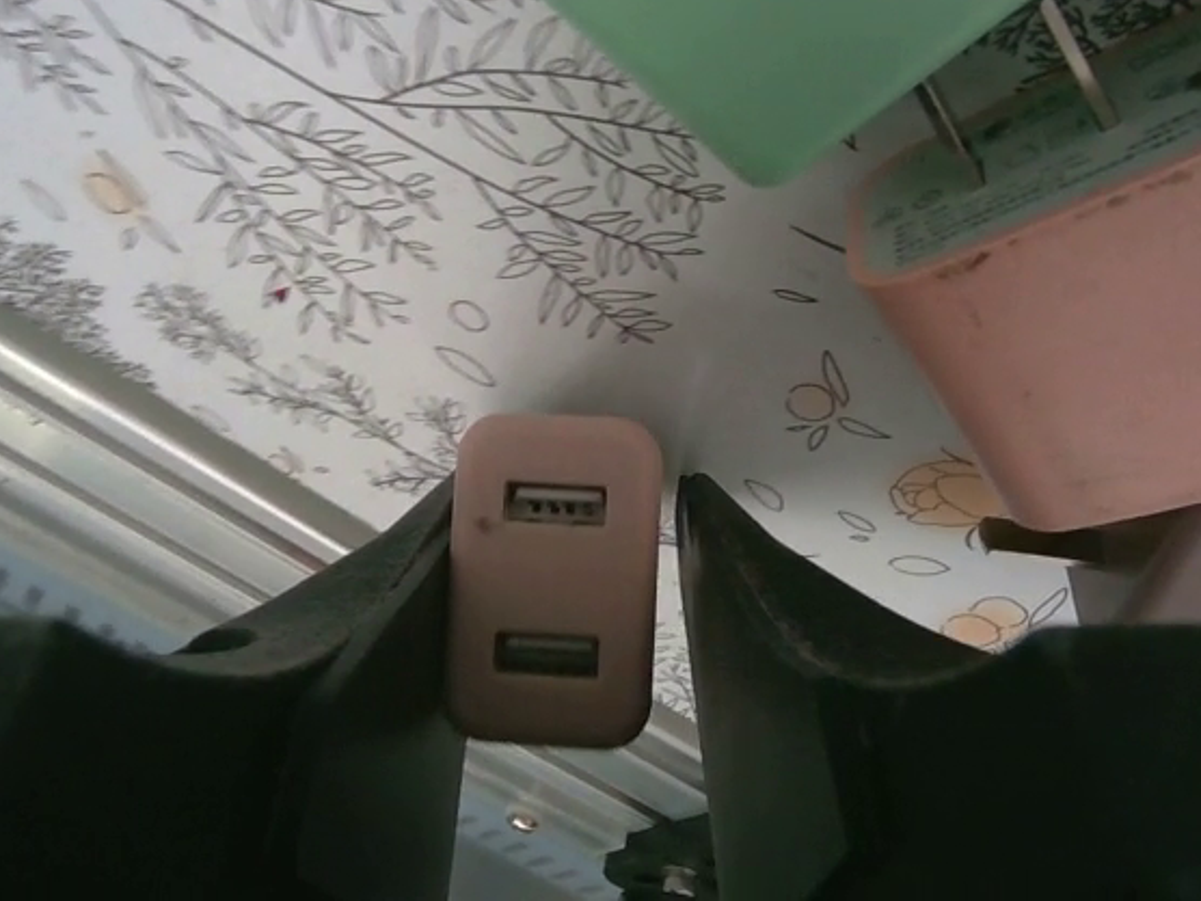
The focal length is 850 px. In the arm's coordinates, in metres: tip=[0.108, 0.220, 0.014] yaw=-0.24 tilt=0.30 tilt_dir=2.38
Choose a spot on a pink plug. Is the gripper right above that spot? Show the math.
Pink plug: pixel (551, 610)
Where the gripper would land: (591, 462)
Offset right in the picture ≈ 0.007 m (measured parallel to the ground, though from here the point appears left of the landing spot)
Offset up in the picture ≈ 0.018 m (measured parallel to the ground, though from here the point appears below the landing spot)
Picture right, in the arm's axes = (cos(yaw), sin(yaw)) = (cos(-0.24), sin(-0.24)) = (0.971, -0.238)
Picture up, in the arm's axes = (-sin(yaw), cos(yaw)) = (0.238, 0.971)
Move = offset right · picture right + offset up · picture up = 0.007 · (0.971, -0.238) + 0.018 · (0.238, 0.971) = (0.011, 0.016) m
Goal = tip + move = (0.108, 0.220) + (0.011, 0.016) = (0.119, 0.236) m
Distance to move = √(0.011² + 0.016²) = 0.019 m
Lined up (within 0.02 m)? 0.019 < 0.02, so yes
